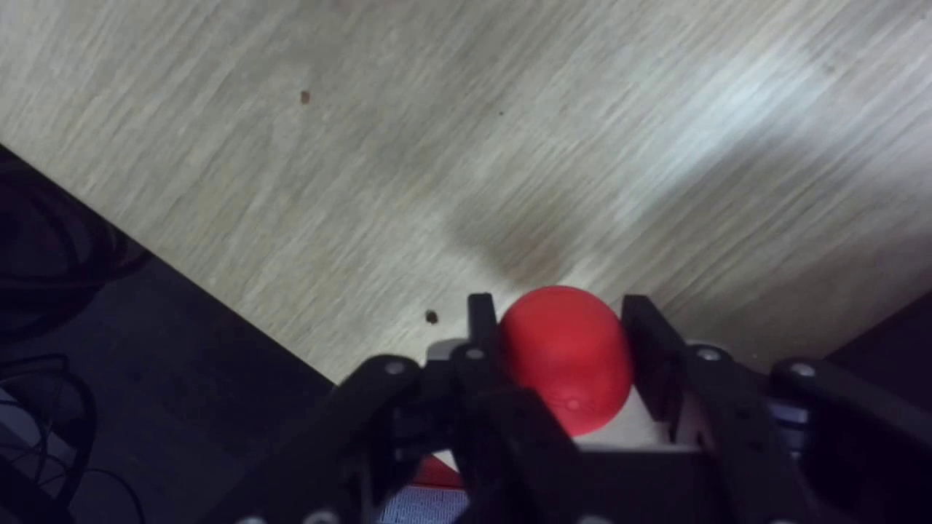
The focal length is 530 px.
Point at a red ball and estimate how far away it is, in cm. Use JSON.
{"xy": [568, 356], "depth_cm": 14.0}
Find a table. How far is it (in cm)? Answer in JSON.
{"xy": [349, 183], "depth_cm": 18.4}
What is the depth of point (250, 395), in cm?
104.1
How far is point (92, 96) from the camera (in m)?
0.177
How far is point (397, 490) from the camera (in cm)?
11.5
